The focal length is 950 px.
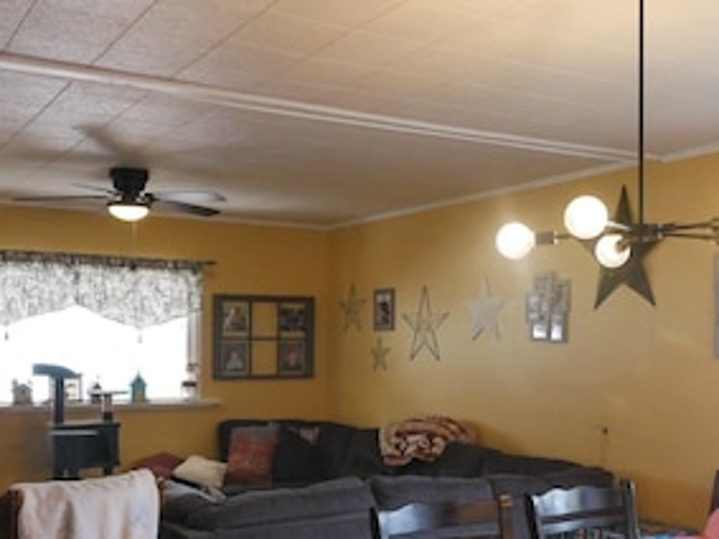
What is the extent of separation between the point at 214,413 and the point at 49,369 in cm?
150

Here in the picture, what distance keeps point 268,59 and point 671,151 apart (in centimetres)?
243

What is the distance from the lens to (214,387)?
761 cm

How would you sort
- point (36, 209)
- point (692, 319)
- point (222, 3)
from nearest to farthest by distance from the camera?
point (222, 3) < point (692, 319) < point (36, 209)

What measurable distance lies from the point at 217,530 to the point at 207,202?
11.8ft

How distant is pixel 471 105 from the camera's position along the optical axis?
4.23m

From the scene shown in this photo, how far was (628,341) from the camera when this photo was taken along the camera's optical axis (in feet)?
17.2

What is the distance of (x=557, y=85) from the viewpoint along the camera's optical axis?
3.90 m

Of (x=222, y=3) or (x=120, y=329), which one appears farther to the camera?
(x=120, y=329)

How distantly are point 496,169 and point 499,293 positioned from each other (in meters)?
0.93

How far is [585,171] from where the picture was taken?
555 centimetres

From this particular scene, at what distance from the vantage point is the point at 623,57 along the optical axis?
3.53m

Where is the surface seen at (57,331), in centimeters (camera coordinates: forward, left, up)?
(706, 225, -47)

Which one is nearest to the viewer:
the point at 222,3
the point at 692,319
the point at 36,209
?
the point at 222,3

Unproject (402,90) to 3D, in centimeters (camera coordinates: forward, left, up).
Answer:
(400, -18, 73)

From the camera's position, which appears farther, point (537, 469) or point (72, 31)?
point (537, 469)

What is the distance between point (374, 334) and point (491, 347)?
4.89ft

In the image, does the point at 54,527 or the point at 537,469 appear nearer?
the point at 54,527

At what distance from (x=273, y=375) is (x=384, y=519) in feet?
17.4

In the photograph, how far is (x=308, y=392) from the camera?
315 inches

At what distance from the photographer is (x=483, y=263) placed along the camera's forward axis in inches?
247

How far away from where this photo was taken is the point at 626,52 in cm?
347

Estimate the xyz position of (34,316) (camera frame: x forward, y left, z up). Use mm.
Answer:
(6890, 2363, -350)
